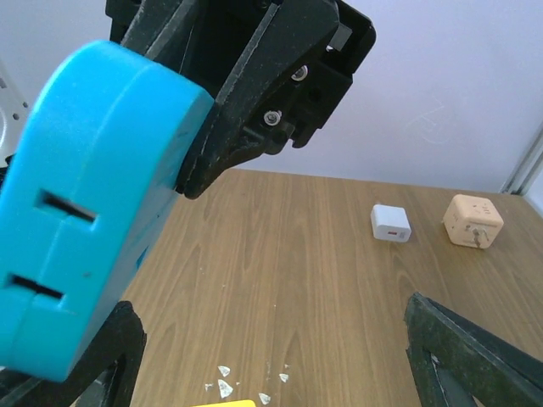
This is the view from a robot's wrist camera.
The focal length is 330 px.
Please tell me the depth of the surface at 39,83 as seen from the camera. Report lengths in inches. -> 24.3 in
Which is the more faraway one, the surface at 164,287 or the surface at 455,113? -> the surface at 455,113
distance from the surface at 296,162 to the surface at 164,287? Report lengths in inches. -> 14.6 in
